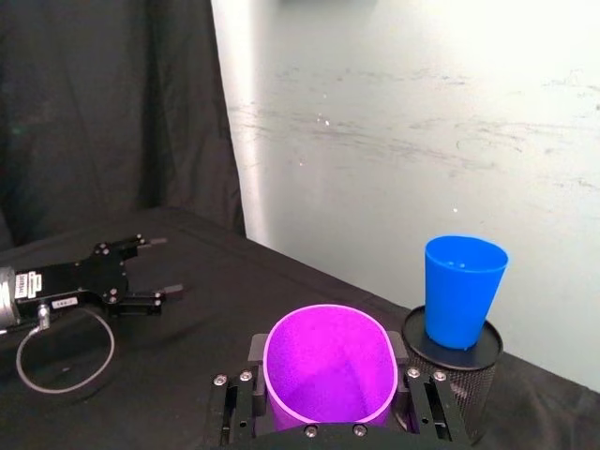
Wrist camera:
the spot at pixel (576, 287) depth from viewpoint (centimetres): 62.9
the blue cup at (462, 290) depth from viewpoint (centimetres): 27.9
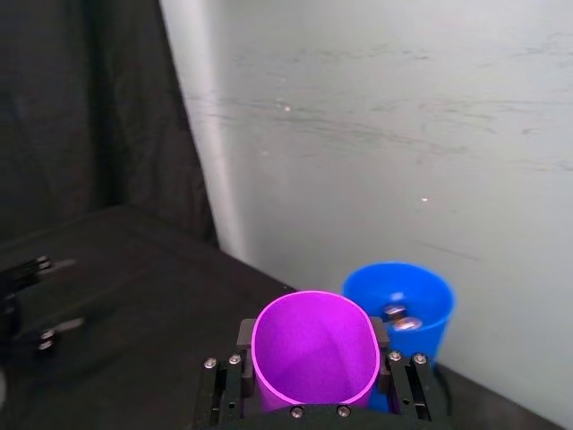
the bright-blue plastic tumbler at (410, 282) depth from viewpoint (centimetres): 23.4
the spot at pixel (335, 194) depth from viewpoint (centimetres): 77.1
